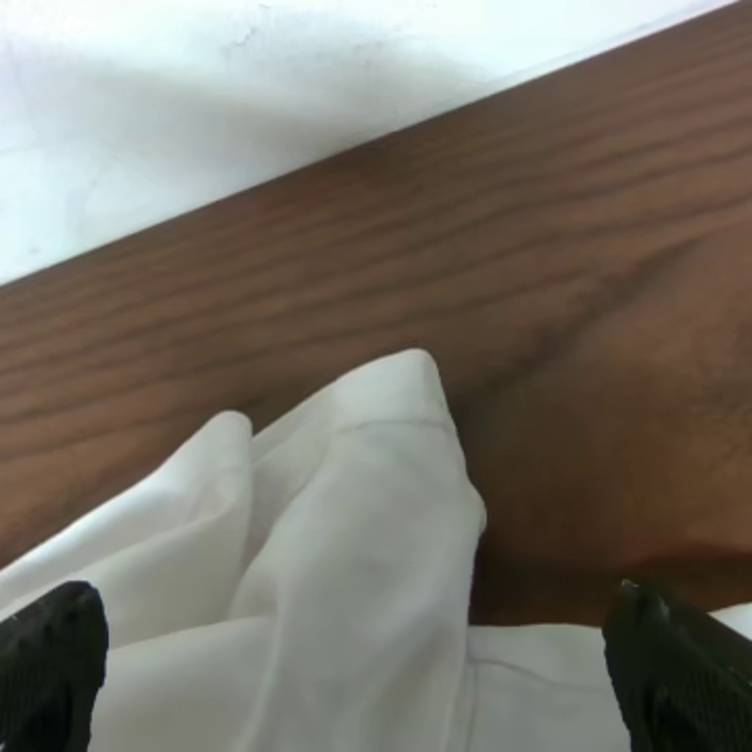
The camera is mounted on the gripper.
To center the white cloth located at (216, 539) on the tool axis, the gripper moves 2.9cm to the left and 2.1cm down.
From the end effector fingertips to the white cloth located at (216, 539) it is 5.6cm.
